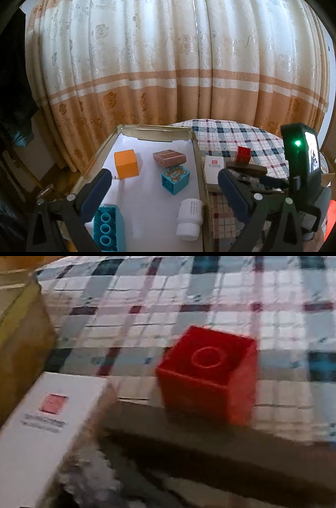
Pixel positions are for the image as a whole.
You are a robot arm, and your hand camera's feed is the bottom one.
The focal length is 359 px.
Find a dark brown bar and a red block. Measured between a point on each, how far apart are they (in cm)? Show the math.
Dark brown bar: pixel (232, 460), depth ≈ 12.8 cm
Red block: pixel (209, 376), depth ≈ 13.7 cm
Difference across the image ≈ 3.2 cm
Depth difference = 13.7 - 12.8 = 0.9 cm
Total distance = √(difference across the image² + depth difference²) = √(3.2² + 0.9²) = 3.3 cm
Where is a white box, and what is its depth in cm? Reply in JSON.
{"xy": [40, 446], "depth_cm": 14.4}
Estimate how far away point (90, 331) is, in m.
0.238
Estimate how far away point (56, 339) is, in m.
0.239
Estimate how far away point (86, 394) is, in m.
0.159
